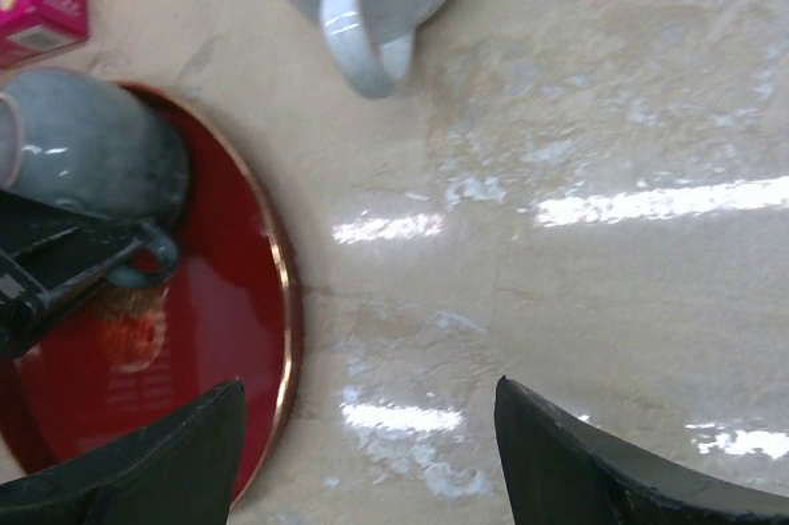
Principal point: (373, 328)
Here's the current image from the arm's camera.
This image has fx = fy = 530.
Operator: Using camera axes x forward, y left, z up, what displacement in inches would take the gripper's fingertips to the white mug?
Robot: (2.1, 0.0, 4.6)
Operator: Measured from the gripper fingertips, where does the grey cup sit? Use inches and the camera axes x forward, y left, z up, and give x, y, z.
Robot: (3.9, 5.8, 4.3)
